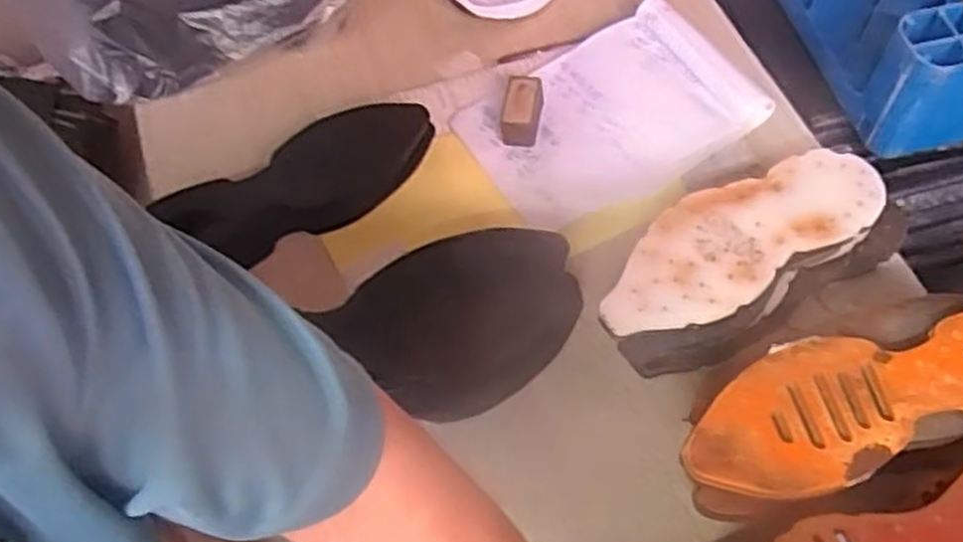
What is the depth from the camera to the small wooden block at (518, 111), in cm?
81.6
